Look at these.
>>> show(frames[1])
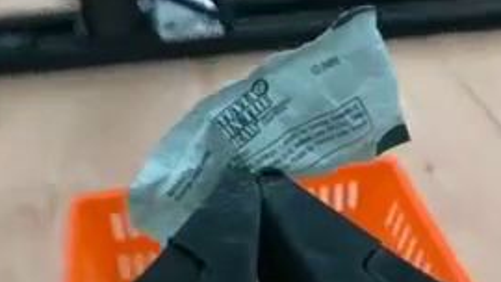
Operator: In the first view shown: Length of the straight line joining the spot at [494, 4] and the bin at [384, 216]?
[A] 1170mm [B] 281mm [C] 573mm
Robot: B
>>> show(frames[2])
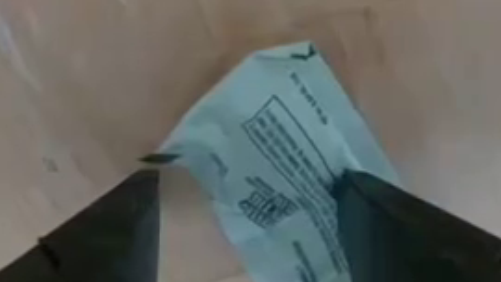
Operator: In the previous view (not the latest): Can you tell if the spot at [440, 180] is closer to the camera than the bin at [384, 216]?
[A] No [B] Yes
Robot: A
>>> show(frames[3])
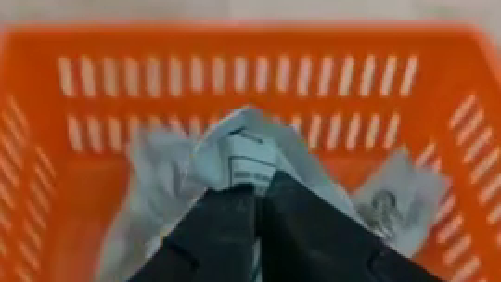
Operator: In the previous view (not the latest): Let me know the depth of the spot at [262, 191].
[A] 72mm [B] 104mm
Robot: B
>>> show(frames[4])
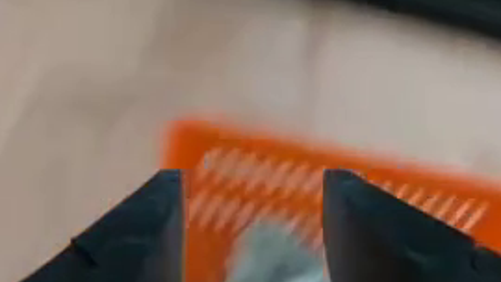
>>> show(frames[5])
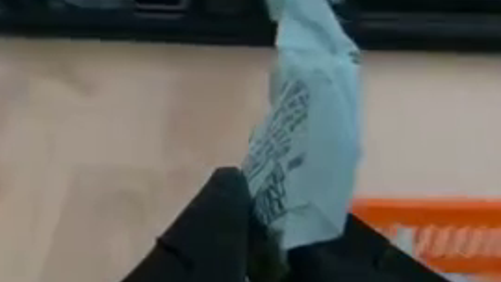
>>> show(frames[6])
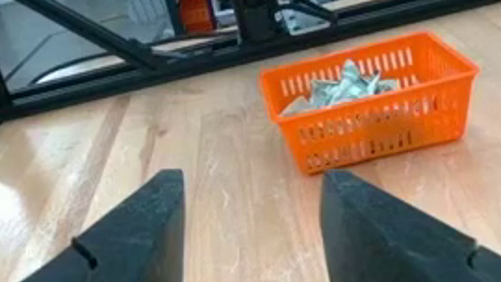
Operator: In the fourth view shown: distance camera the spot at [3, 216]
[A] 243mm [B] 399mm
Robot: A
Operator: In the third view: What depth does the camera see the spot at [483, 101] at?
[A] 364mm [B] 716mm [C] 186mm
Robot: C
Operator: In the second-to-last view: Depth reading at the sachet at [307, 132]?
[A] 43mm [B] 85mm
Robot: B
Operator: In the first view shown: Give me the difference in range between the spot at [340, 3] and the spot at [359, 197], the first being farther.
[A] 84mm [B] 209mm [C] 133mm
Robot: B
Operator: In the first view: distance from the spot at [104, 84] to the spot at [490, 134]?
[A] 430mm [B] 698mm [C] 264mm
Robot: C
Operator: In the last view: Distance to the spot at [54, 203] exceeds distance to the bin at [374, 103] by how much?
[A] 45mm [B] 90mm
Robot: B
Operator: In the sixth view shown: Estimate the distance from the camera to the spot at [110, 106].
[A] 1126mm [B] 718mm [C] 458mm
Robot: B
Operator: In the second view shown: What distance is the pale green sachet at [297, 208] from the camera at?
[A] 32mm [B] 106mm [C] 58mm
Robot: B
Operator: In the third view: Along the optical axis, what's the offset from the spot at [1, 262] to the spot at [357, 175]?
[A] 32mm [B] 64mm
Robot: B
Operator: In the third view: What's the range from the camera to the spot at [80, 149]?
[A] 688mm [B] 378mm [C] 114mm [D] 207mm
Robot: D
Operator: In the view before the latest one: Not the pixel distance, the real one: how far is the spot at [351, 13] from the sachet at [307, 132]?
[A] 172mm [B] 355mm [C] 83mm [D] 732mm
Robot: B
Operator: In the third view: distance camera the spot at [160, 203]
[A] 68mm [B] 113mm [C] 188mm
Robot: C
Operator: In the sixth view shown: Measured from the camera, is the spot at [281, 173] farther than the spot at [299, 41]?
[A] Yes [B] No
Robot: B
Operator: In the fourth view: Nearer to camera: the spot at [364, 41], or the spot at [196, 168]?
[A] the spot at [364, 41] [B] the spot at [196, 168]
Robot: B
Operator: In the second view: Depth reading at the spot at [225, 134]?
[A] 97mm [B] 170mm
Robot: A
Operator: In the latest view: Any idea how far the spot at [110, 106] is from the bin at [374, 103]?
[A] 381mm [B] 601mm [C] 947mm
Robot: A
